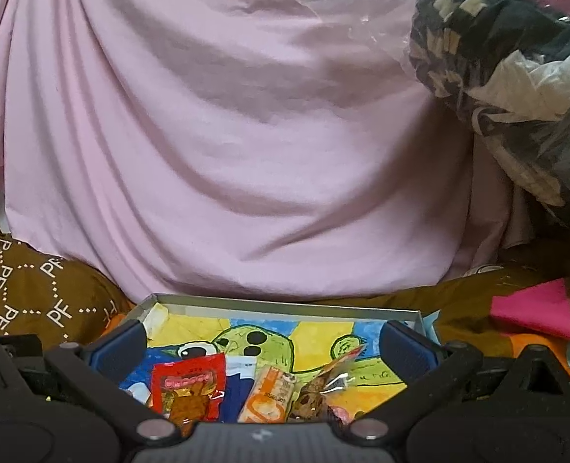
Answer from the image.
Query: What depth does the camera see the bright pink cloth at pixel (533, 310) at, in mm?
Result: Around 286 mm.
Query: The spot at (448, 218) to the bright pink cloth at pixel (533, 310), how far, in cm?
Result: Around 22.2 cm.
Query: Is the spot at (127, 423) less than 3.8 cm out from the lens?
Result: Nope.
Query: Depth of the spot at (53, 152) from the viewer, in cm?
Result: Around 47.2 cm.
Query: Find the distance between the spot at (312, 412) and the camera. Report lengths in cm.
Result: Around 26.5 cm.
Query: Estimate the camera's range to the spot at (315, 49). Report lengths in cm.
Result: Around 48.6 cm.
